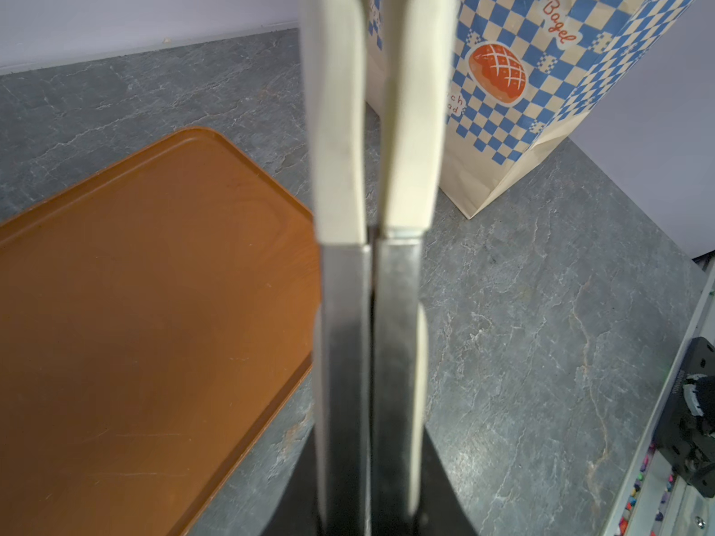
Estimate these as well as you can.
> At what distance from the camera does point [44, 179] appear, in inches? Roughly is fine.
11 in.
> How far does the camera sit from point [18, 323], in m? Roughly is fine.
0.24 m.
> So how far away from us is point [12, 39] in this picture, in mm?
330 mm.
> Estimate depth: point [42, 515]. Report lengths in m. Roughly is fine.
0.20 m.
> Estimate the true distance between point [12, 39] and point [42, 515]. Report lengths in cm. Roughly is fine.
44 cm.
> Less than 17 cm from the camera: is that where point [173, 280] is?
No.
